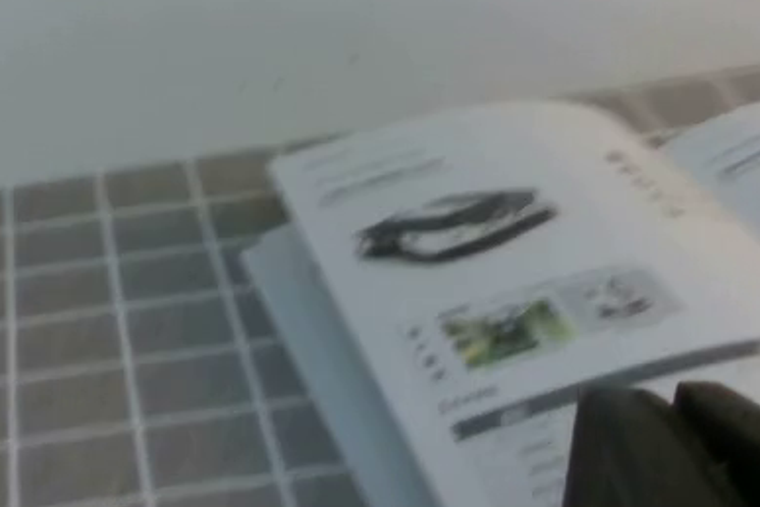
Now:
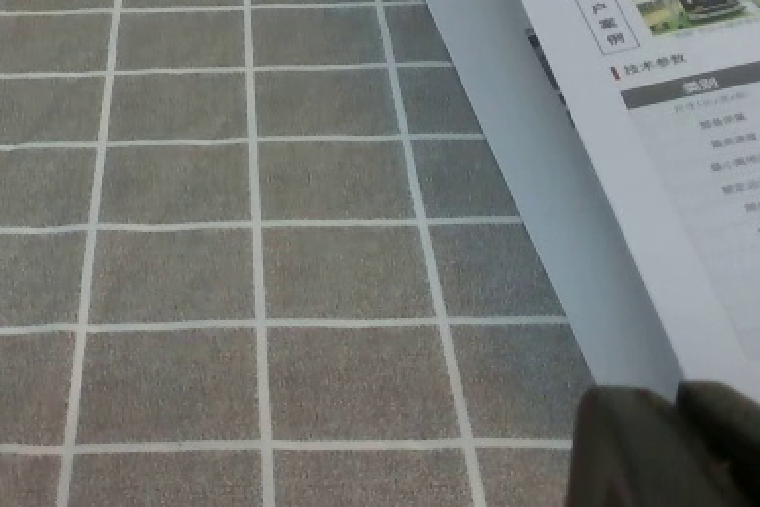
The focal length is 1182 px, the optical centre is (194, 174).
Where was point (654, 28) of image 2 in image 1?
[469, 363]
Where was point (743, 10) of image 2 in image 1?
[538, 342]
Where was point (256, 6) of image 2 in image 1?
[136, 361]
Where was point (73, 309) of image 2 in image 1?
out of view
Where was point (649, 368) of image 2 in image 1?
out of view
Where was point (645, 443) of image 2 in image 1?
on the gripper
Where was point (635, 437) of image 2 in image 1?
on the gripper
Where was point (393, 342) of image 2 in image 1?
out of view
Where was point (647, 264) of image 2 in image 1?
out of view
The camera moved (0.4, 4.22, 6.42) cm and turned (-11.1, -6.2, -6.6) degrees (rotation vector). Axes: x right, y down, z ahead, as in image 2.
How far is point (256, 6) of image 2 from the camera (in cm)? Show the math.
Same point in image 1: (136, 361)
Lens distortion: small
With the camera's turn undone = (136, 361) rotated by (11.1, 6.2, 6.6) degrees = (256, 130)
Shift in y = 130 − 6 = 124 px
Pixels from centre = 130 − 174 = -44 px
Depth = (focal length × move down − pixels from centre × move ahead) / shift = (1182 × 4.22 − (-44) × 6.42) / 124 = (4988.04 − (-282.48)) / 124 = 5270.52 / 124 = 42.5 cm
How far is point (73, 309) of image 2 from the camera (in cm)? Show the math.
Same point in image 1: out of view, so can't triangulate
Depth ≈ 31.9 cm
